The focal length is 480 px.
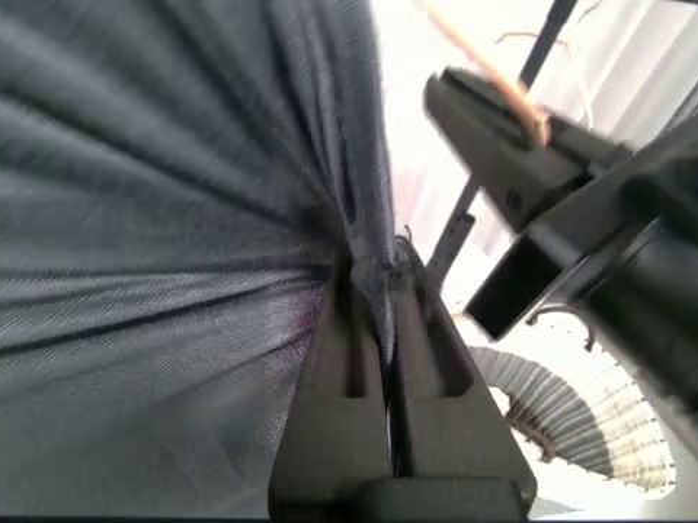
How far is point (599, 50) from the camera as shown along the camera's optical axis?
134.7 cm

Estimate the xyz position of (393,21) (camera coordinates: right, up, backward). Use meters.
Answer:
(0.102, 0.554, -1.093)

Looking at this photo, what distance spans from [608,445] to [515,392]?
0.25 meters

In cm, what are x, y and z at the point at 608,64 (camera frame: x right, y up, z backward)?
(75.2, 57.2, -139.2)

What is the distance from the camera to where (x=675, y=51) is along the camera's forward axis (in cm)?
143.0

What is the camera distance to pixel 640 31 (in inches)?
53.03

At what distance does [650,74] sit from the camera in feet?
4.84

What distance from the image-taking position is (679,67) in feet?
4.79

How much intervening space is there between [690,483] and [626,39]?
4.221 ft

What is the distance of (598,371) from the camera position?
1044mm

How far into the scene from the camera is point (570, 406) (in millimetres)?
1129

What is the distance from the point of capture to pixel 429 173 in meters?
1.50

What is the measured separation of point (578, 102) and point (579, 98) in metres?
0.01

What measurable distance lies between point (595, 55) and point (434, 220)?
673 mm

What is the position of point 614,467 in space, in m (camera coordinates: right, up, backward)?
(0.555, -0.432, -1.001)

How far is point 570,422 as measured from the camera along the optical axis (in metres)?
1.14

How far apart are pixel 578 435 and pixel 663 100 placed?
3.735 feet
